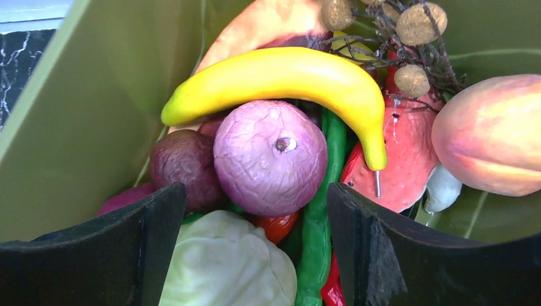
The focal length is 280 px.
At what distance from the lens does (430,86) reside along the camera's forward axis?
192 millimetres

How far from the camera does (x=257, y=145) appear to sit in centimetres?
15.7

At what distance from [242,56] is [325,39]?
0.062 metres

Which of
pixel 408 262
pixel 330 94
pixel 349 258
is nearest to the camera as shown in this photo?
pixel 408 262

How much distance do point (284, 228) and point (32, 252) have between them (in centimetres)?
16.6

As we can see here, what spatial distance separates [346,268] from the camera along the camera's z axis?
11.5 centimetres

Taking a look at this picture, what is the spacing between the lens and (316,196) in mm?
194

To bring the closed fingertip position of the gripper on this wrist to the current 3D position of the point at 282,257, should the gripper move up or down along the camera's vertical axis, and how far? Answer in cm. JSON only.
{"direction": "down", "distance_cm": 4.6}

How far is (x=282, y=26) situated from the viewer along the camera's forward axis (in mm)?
194

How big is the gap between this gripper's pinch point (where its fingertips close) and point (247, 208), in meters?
0.021

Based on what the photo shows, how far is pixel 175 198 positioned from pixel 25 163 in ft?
0.236

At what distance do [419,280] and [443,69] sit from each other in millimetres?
166

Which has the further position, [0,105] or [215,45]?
[0,105]

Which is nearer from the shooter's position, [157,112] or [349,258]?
[349,258]

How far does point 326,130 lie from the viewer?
0.686ft

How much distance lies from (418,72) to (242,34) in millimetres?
121

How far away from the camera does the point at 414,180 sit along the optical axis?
0.636ft

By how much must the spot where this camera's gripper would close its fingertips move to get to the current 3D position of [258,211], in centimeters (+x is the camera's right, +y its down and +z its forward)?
(0.1, 1.6, 1.5)

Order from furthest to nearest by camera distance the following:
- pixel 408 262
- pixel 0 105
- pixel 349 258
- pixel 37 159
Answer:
pixel 0 105
pixel 37 159
pixel 349 258
pixel 408 262

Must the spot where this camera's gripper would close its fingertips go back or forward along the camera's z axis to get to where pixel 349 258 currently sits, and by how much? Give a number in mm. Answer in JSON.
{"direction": "back", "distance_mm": 38}

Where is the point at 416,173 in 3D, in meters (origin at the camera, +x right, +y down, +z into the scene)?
(0.103, 0.013, 0.195)

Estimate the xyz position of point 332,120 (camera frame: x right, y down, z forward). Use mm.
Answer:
(45, -25, 201)

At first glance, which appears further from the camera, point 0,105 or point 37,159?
point 0,105

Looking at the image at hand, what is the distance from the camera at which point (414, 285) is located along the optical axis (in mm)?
65

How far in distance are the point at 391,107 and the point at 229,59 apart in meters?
0.118

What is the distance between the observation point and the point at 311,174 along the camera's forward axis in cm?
16.3

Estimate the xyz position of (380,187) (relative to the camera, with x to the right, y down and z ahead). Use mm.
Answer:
(75, 21, 189)
